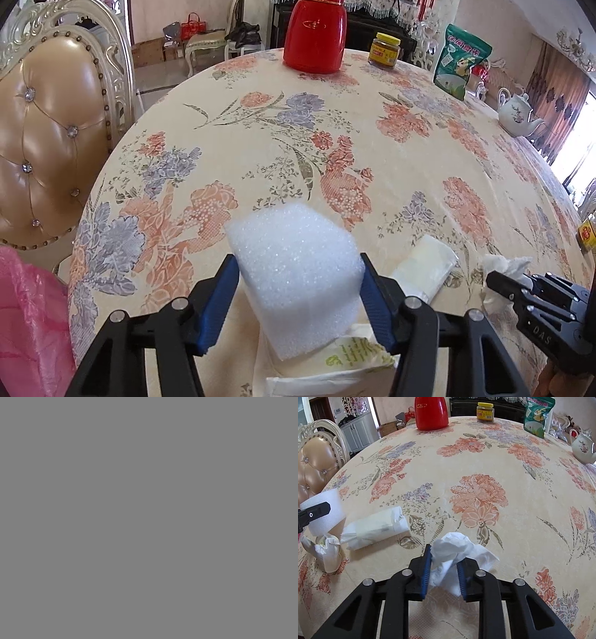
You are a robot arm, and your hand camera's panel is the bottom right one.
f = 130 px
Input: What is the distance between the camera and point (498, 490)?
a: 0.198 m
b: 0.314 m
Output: a: 0.198 m
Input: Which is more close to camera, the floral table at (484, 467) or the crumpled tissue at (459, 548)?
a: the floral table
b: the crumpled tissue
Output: b: the crumpled tissue
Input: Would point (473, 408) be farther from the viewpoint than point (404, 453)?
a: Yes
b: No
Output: a: Yes
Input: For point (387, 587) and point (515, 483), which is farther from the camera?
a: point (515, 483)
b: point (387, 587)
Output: a: point (515, 483)
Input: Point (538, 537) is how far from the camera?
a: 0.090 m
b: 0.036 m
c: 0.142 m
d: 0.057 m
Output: c: 0.142 m
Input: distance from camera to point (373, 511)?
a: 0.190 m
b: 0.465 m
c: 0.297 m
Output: a: 0.190 m
